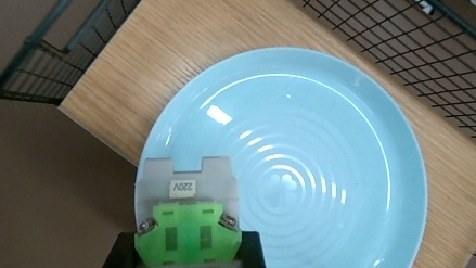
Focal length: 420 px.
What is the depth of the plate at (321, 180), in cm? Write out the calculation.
Real size ≈ 17.9 cm
Edge pixels: (187, 84), (420, 241)
Apparent size = √((420 - 187)² + (241 - 84)²) = 281 px
Depth = focal length · real size / apparent size = 420 · 17.9 / 281 = 26.8 cm
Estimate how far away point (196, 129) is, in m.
0.271
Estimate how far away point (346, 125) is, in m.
0.282
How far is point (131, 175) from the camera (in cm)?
42.7
